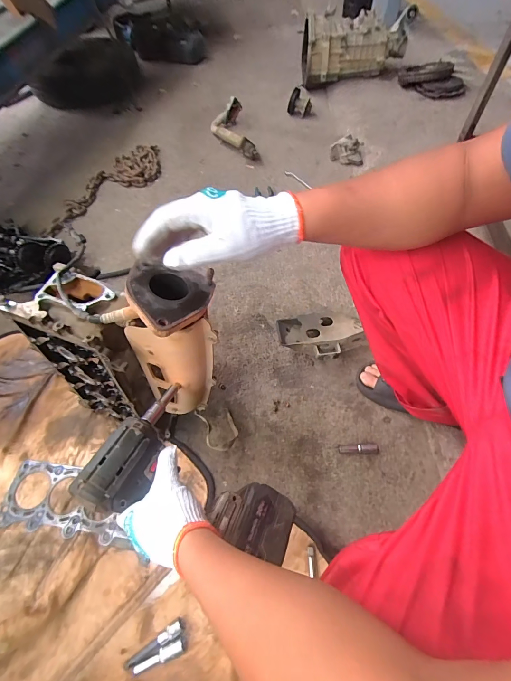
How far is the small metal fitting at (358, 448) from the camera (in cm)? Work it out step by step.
Edge pixels: (337, 448), (379, 449)
True span ~ 8.9 cm
Span in pixels = sqrt((379 - 337)**2 + (449 - 448)**2) = 42 px
Focal length ~ 310 px
Depth = focal length * true span / span in pixels = 310 * 8.9 / 42 = 65.7 cm
